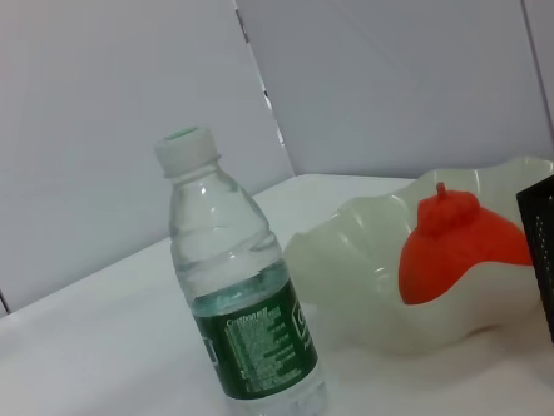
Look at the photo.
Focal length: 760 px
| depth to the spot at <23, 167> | 84 centimetres. |
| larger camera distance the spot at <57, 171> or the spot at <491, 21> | The spot at <57, 171>. |
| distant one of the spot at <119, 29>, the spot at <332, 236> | The spot at <119, 29>. |
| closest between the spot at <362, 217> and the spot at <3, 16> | The spot at <362, 217>. |
